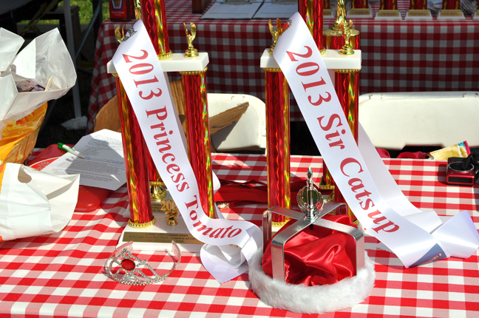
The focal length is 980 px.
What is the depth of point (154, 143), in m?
2.210
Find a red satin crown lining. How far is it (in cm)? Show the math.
Position in the image: (316, 255)
Endpoints: (263, 269), (355, 245)
Apparent size = √((355 − 263)² + (269 − 245)²) = 95 px
True size ≈ 19.9 cm
Distance = focal length × true size / apparent size = 980 × 19.9 / 95 = 205.3 cm
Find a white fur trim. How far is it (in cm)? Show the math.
Position in the image: (311, 294)
Endpoints: (252, 287), (370, 291)
Apparent size = √((370 − 252)² + (291 − 287)²) = 118 px
True size ≈ 24.5 cm
Distance = focal length × true size / apparent size = 980 × 24.5 / 118 = 203.5 cm
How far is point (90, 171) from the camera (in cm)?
270.5
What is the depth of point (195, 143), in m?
2.270
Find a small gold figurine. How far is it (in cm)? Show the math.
Position in the image: (275, 33)
Endpoints: (272, 53), (277, 18)
Apparent size = √((277 − 272)² + (53 − 18)²) = 35 px
True size ≈ 7.8 cm
Distance = focal length × true size / apparent size = 980 × 7.8 / 35 = 218.4 cm
